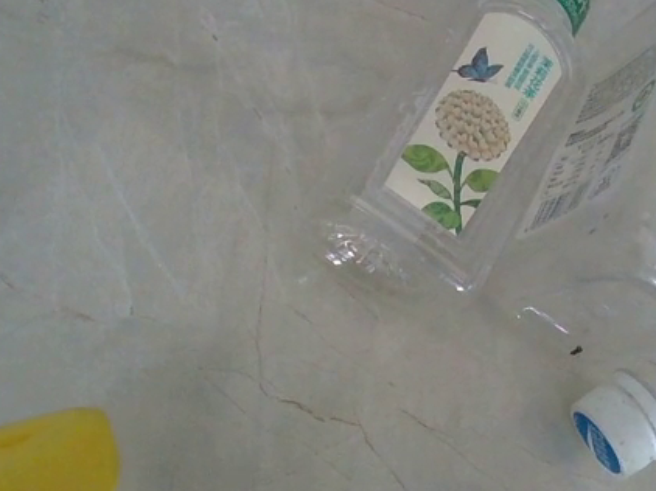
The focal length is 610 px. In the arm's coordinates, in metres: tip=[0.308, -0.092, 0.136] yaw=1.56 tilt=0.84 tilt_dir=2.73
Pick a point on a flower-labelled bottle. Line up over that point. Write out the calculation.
Flower-labelled bottle: at (440, 207)
Where the gripper would land: (276, 420)
Error right in the image ≈ 0.030 m
Error up in the image ≈ 0.057 m
Image right, in the arm's axes = (cos(yaw), sin(yaw)) = (cos(1.56), sin(1.56)) = (0.011, 1.000)
Image up, in the arm's axes = (-sin(yaw), cos(yaw)) = (-1.000, 0.011)
Move = error right × image right + error up × image up = 0.030 × (0.011, 1.000) + 0.057 × (-1.000, 0.011) = (-0.057, 0.031) m
New position = tip + move = (0.308, -0.092) + (-0.057, 0.031) = (0.251, -0.061) m
Distance to move = √((-0.057)² + 0.031²) = 0.065 m
Lined up before moving (within 0.02 m)? 0.065 ≥ 0.02, so no
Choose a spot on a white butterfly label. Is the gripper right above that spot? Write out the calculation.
White butterfly label: at (498, 84)
Where the gripper would land: (276, 420)
Error right in the image ≈ 0.050 m
Error up in the image ≈ 0.099 m
Image right, in the arm's axes = (cos(yaw), sin(yaw)) = (cos(1.56), sin(1.56)) = (0.011, 1.000)
Image up, in the arm's axes = (-sin(yaw), cos(yaw)) = (-1.000, 0.011)
Move = error right × image right + error up × image up = 0.050 × (0.011, 1.000) + 0.099 × (-1.000, 0.011) = (-0.098, 0.051) m
New position = tip + move = (0.308, -0.092) + (-0.098, 0.051) = (0.210, -0.041) m
Distance to move = √((-0.098)² + 0.051²) = 0.110 m
Lined up (within 0.02 m)? 0.110 ≥ 0.02, so no
